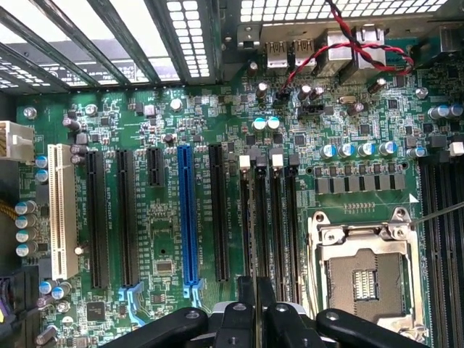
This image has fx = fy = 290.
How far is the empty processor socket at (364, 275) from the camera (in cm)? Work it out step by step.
Physical span ~ 7.7 cm
Edge pixels: (308, 278), (420, 273)
Span in pixels = sqrt((420 - 308)**2 + (278 - 273)**2) = 112 px
Distance = focal length * physical span / span in pixels = 290 * 7.7 / 112 = 19.9 cm
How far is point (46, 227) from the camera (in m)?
0.190
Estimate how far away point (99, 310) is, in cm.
18.9
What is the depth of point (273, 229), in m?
0.190
